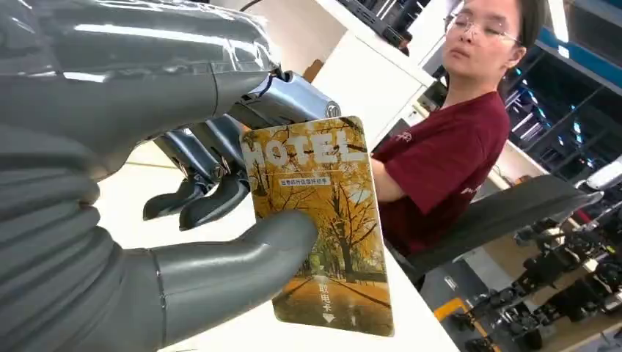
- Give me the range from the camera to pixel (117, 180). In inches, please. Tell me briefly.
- Maybe 11.3 in.
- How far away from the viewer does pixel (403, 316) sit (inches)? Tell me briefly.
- Roughly 15.8 in.
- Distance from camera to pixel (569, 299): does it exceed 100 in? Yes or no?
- no
